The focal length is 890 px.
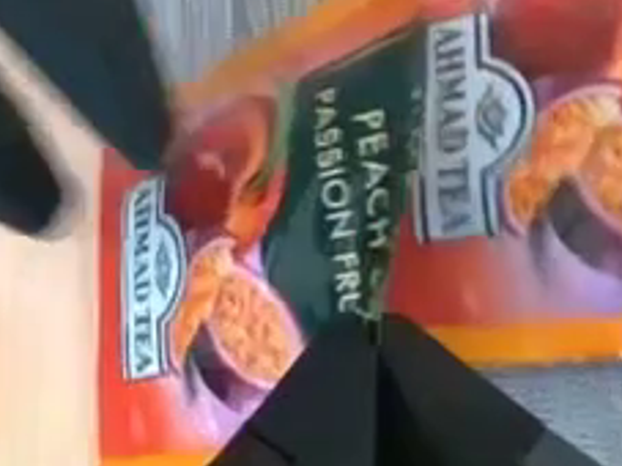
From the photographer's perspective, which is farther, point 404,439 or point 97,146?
point 97,146

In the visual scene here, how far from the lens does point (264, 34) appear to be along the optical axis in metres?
0.149

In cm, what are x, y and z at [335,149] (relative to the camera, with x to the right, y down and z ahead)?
(0.3, -1.2, 12.9)

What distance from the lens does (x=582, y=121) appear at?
113 mm

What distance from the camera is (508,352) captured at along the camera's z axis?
0.367 feet

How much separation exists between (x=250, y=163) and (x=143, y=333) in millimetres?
32

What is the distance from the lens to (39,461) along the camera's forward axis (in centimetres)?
15.5

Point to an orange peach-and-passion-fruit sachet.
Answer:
(291,253)

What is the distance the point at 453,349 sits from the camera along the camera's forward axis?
114 millimetres

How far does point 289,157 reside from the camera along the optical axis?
133 mm

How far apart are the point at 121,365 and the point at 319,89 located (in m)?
0.054

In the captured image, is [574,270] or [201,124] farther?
[201,124]

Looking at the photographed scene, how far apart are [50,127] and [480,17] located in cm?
9.0

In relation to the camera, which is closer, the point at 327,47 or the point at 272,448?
the point at 272,448

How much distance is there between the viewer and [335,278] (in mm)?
124

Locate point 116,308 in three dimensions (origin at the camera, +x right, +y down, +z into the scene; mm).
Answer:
(-32, 12, 145)

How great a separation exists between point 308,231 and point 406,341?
1.38 inches

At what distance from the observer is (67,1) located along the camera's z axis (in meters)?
0.104
